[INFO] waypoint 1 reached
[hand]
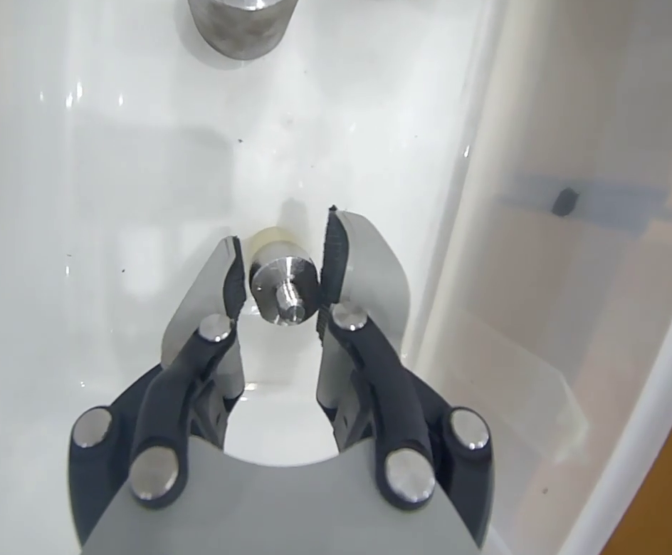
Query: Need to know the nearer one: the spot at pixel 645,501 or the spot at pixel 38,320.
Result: The spot at pixel 38,320, by the look of it.
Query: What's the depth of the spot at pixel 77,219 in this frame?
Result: About 0.128m from the camera.
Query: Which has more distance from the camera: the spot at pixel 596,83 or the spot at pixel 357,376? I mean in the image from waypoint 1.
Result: The spot at pixel 596,83 is deeper.
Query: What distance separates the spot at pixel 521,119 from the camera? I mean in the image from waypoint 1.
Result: The depth is 0.136m.
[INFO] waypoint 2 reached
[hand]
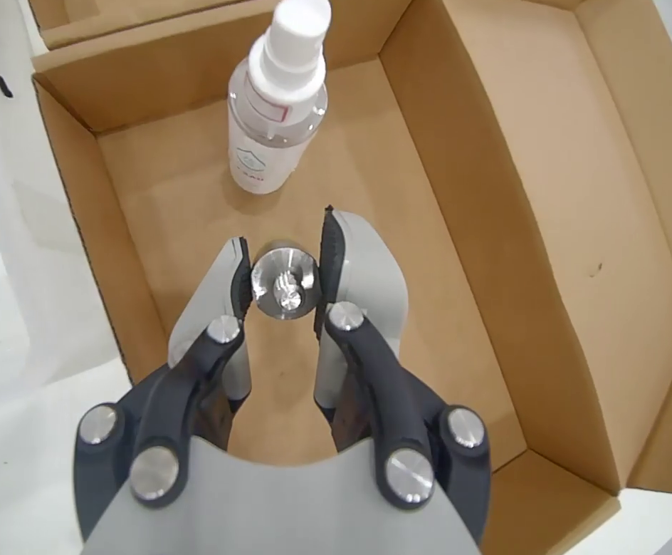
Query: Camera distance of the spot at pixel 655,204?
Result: 0.302m from the camera.
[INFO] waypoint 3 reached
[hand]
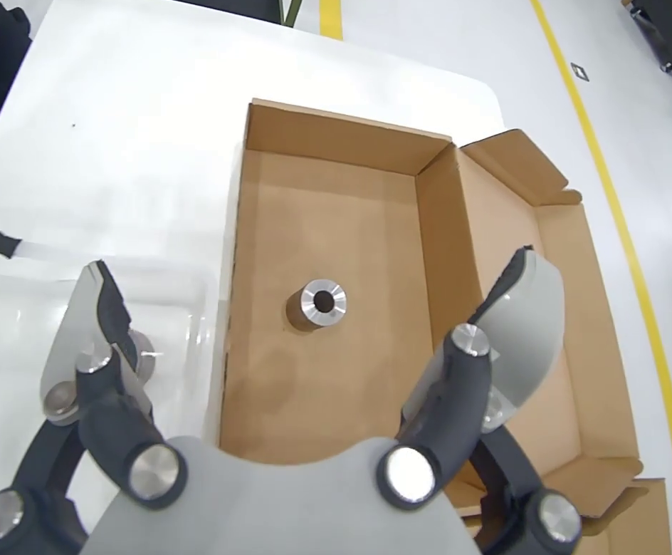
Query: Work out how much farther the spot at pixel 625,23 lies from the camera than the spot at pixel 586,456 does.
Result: The spot at pixel 625,23 sits 1.786m further back.
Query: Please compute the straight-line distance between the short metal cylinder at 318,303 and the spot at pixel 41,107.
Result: Just about 0.323m.
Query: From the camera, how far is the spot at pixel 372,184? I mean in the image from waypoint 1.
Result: That's 0.154m.
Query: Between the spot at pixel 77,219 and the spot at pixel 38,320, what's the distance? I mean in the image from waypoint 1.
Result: Roughly 0.052m in a straight line.
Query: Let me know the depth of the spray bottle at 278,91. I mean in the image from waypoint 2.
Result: The spray bottle at 278,91 sits about 0.102m away.
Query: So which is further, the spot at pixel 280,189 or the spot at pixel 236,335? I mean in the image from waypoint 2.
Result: The more distant is the spot at pixel 280,189.
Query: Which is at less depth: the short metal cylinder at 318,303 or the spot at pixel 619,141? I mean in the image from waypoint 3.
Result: The short metal cylinder at 318,303 is nearer the lens.
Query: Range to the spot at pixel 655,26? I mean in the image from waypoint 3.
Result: About 2.172m from the camera.
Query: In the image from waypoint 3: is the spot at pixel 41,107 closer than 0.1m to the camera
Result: no
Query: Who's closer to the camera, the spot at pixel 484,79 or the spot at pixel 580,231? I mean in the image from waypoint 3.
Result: The spot at pixel 580,231 is closer to the camera.
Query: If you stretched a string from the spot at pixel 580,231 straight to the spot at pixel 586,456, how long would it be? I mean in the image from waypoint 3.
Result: Best guess: 0.264m.
